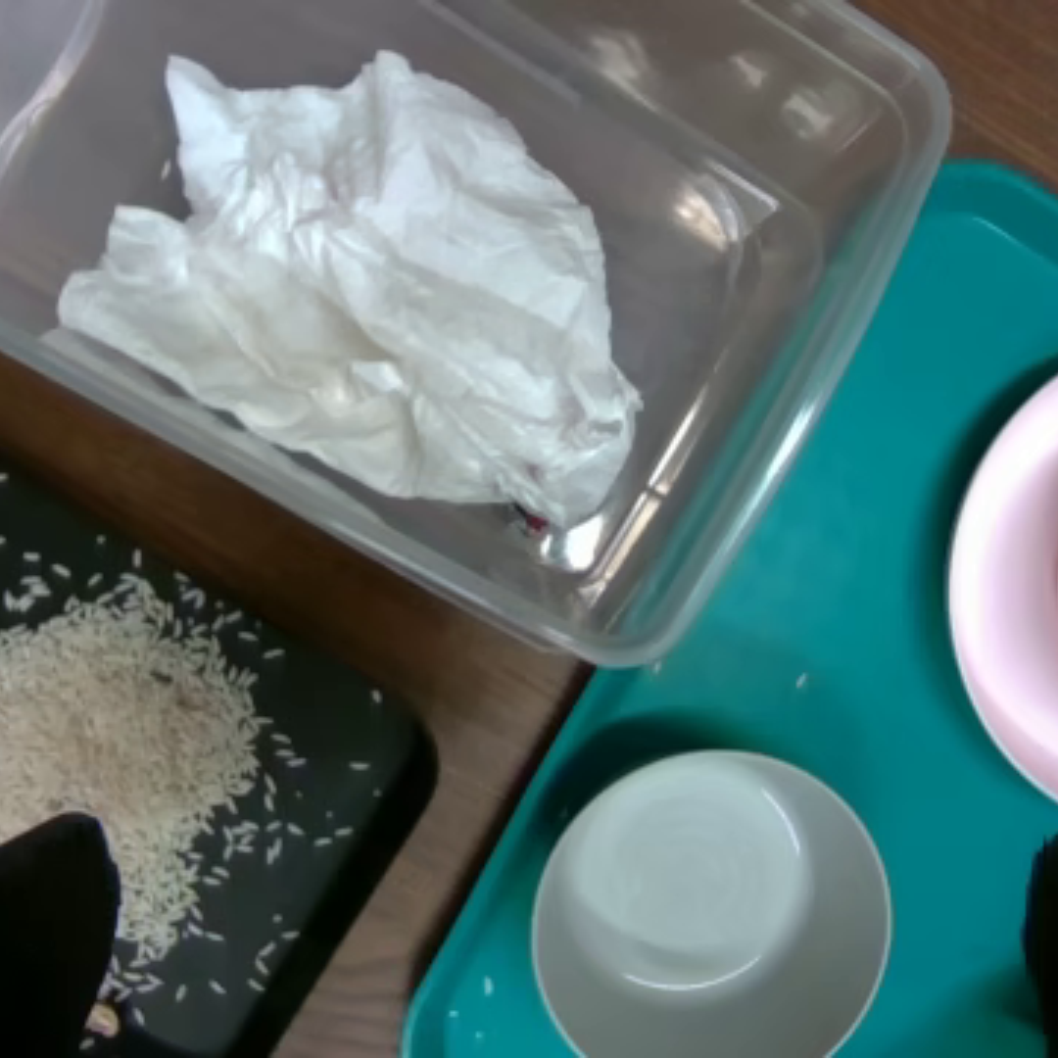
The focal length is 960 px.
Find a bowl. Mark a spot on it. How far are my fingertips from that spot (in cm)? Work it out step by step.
Where the fingertips would meet: at (567, 870), depth ≈ 9.5 cm
Bowl: at (712, 906), depth ≈ 36.0 cm
Ahead = object depth - fingertip depth = 36.0 - 9.5 = 26.5 cm
Right of the fingertips ≈ 5.2 cm
Down from the fingertips ≈ 10.8 cm
Total distance = √(ahead² + right² + down²) = √(26.5² + 5.2² + 10.8²) = 29.1 cm
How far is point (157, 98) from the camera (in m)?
0.330
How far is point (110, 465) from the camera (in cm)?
33.6
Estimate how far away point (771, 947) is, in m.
0.361
